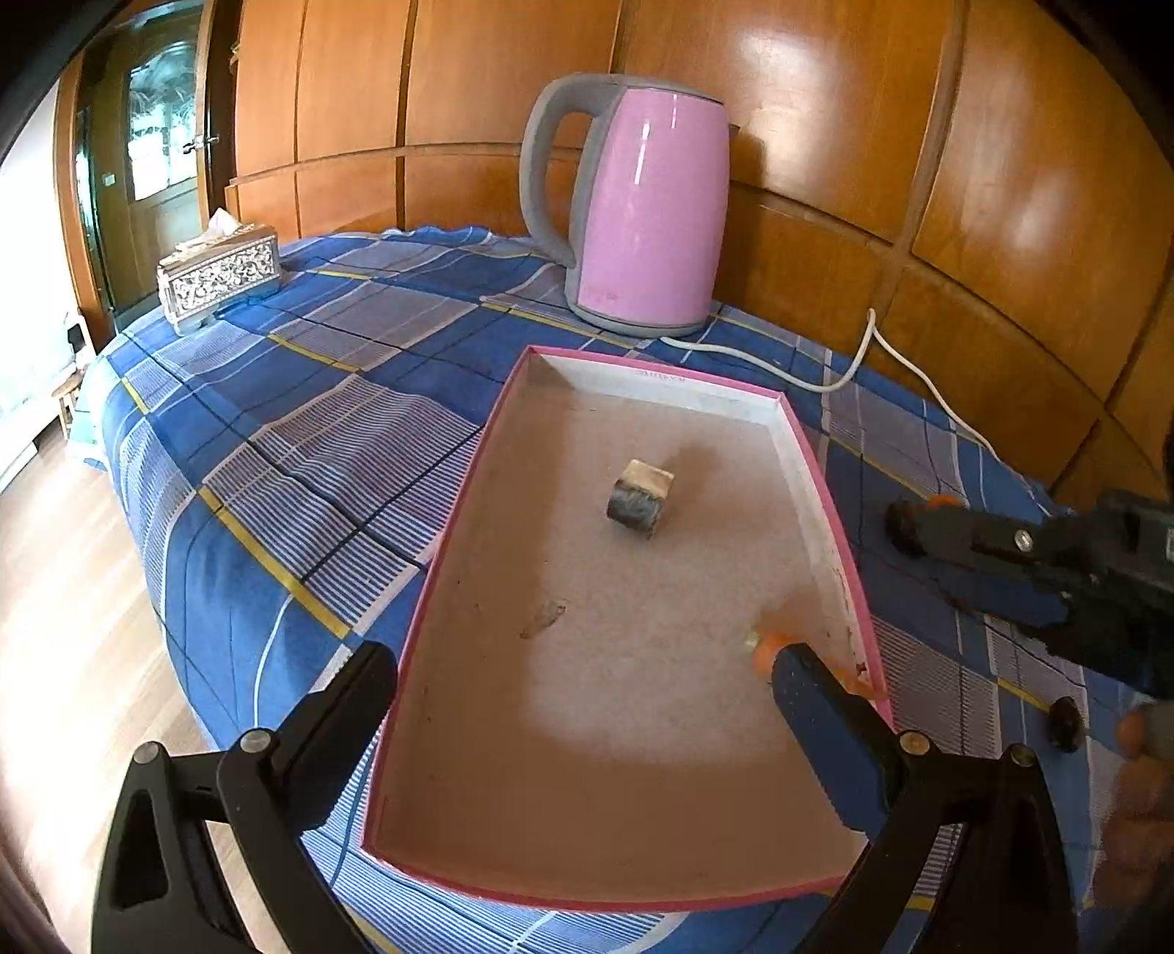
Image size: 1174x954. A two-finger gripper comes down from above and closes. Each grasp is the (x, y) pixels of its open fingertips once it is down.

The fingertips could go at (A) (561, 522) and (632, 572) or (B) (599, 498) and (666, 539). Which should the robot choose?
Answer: B

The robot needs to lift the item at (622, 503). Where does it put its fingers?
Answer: [[594, 493], [678, 532]]

